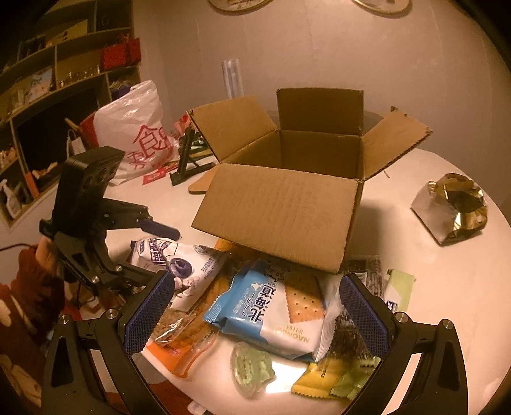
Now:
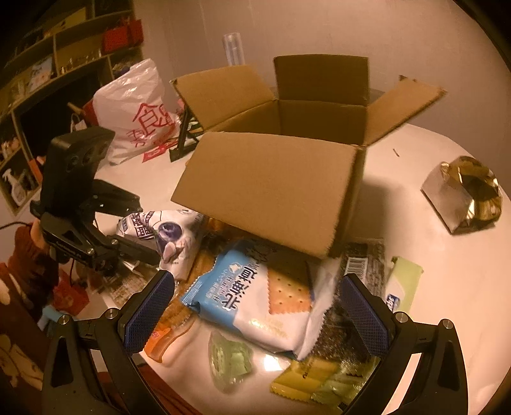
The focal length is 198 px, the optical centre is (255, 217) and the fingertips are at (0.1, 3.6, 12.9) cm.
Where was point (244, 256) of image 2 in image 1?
[263, 276]
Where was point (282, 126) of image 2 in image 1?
[283, 155]
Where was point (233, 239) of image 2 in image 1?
[245, 262]
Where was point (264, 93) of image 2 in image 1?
[268, 124]
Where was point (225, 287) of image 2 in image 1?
[249, 303]
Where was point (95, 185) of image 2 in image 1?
[103, 205]
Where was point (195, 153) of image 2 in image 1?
[209, 181]
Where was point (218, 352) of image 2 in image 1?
[246, 362]
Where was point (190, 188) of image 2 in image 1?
[210, 215]
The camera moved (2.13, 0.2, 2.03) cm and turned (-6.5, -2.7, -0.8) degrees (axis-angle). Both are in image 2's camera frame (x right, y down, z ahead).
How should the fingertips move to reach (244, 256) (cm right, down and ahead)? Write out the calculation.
Same point in image 1: (263, 276)
Lens distortion: small
Without the rotation = (263, 276) rotated by (6.5, 2.7, 0.8) degrees = (271, 253)
Shift in x = 271 − 244 = 27 px
Pixels from centre = 271 − 255 = 16 px
Depth = (focal length × move right − pixels from centre × move ahead) ÷ shift = (198 × 2.13 − 16 × 2.03) ÷ 27 = (421.74 − 32.48) ÷ 27 = 389.26 ÷ 27 = 14.4 cm
Right of the camera = (x − centre x) × depth ÷ focal length = (244 − 255) × 14.4 ÷ 198 = -0.8 cm
Down from the camera = (y − centre y) × depth ÷ focal length = (256 − 217) × 14.4 ÷ 198 = 2.8 cm
Offset = (right, down, depth) − fingertips = (-0.8, 2.8, 14.4) − (0.1, 3.6, 12.9) = (-0.9, -0.8, 1.5) cm
Would closing now pinch that exact spot? no
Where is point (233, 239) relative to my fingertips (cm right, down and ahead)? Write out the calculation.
Same point in image 1: (245, 262)
Lens distortion: small
Without the rotation = (245, 262) rotated by (6.5, 2.7, 0.8) degrees = (254, 239)
Shift in x = 254 − 233 = 21 px
Pixels from centre = 254 − 255 = -1 px
Depth = (focal length × move right − pixels from centre × move ahead) ÷ shift = (198 × 2.13 − (-1) × 2.03) ÷ 21 = (421.74 − (-2.03)) ÷ 21 = 423.77 ÷ 21 = 20.2 cm
Right of the camera = (x − centre x) × depth ÷ focal length = (233 − 255) × 20.2 ÷ 198 = -2.2 cm
Down from the camera = (y − centre y) × depth ÷ focal length = (239 − 217) × 20.2 ÷ 198 = 2.2 cm
Offset = (right, down, depth) − fingertips = (-2.2, 2.2, 20.2) − (0.1, 3.6, 12.9) = (-2.3, -1.4, 7.3) cm
Would closing now pinch that exact spot? no
